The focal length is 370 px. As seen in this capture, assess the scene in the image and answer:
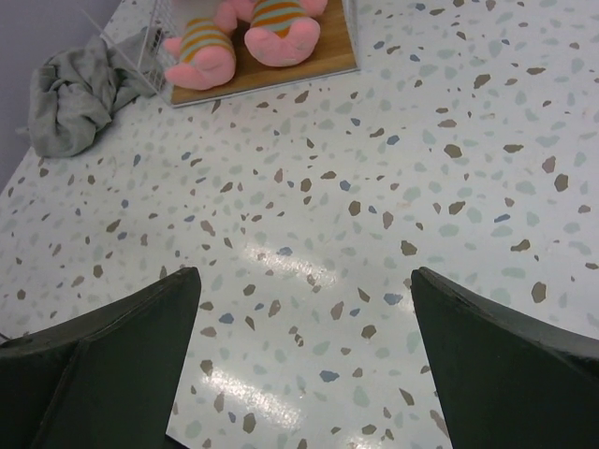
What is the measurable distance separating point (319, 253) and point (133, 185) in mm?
312

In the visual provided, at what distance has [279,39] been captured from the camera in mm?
470

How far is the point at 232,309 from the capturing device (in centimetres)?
42.9

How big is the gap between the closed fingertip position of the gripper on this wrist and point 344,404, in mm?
262

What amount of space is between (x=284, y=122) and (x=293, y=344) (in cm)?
29.2

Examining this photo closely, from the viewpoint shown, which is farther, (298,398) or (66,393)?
(298,398)

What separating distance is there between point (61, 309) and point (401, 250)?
46.1cm

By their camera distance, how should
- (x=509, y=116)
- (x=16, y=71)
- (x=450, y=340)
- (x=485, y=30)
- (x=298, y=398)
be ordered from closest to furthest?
(x=450, y=340) → (x=298, y=398) → (x=509, y=116) → (x=485, y=30) → (x=16, y=71)

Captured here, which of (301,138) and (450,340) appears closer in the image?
(450,340)

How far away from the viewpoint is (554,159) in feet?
1.260

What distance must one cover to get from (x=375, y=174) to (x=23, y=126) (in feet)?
2.076

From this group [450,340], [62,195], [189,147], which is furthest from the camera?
[62,195]

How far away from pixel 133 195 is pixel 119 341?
0.502 meters

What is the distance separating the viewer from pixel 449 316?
0.358 feet

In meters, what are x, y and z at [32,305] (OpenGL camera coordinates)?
(-0.392, -0.107, -0.519)

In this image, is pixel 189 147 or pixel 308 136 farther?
pixel 189 147

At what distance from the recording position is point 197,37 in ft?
1.626

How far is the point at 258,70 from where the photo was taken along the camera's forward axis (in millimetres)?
535

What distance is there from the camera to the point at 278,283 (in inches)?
16.67

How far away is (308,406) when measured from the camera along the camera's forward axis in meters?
0.368

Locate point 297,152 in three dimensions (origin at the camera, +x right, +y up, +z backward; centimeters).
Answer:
(-1.3, 10.2, -48.0)

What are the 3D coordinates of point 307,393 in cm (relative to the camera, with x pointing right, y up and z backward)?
(0.0, -16.6, -37.3)

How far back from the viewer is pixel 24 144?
65.3 cm

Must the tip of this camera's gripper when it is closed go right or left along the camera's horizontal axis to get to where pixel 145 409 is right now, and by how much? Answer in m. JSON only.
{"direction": "left", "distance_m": 0.043}

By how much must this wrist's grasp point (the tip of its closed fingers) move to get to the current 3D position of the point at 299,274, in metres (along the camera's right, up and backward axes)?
(-0.008, -0.033, -0.272)

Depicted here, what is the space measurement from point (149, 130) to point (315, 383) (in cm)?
45.3

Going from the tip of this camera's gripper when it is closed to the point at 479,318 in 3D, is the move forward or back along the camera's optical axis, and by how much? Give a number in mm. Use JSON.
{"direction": "back", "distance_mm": 59}
